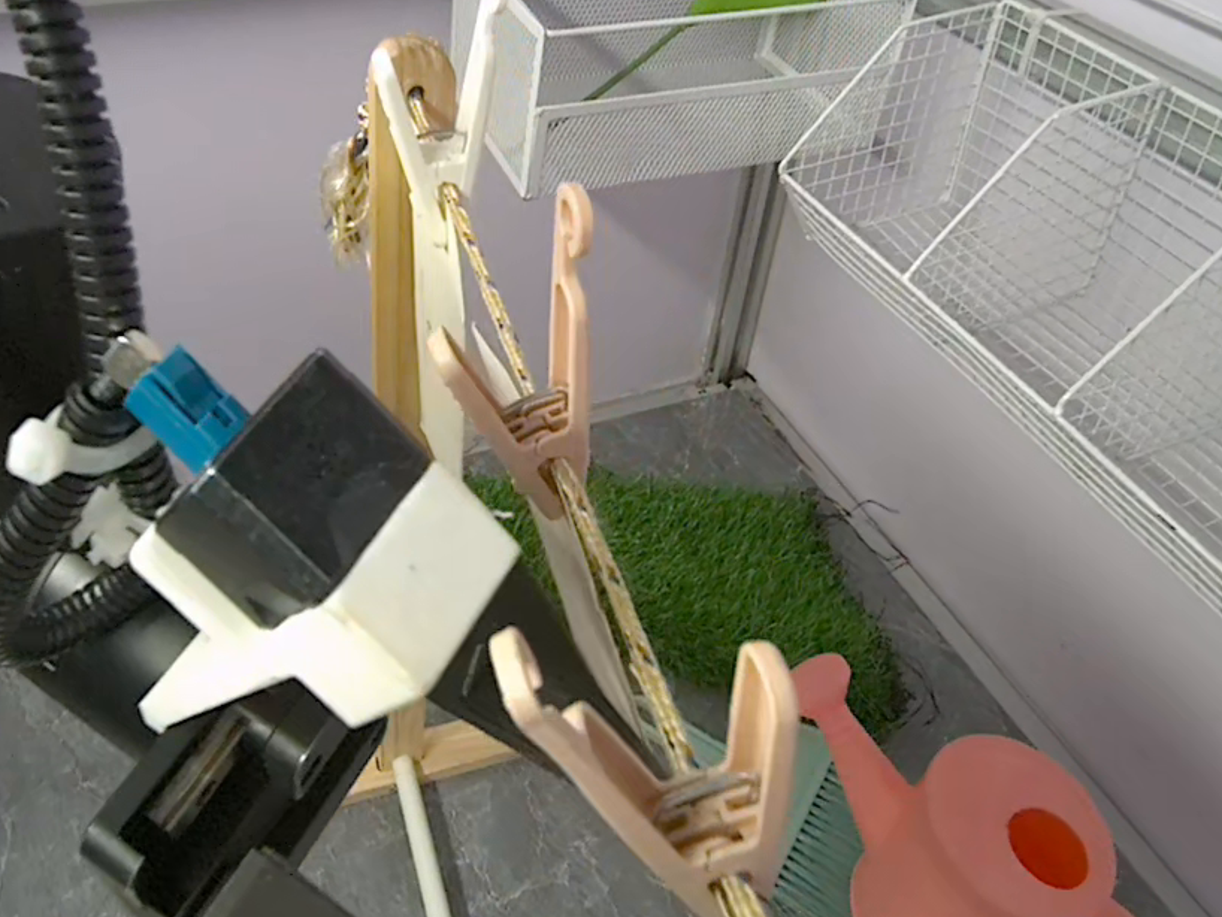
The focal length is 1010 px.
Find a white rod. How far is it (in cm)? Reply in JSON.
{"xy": [413, 810], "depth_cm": 61.4}
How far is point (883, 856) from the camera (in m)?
0.552
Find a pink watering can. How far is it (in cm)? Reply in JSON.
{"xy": [991, 847], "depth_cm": 49.8}
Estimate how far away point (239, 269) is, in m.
0.752
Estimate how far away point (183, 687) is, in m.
0.184
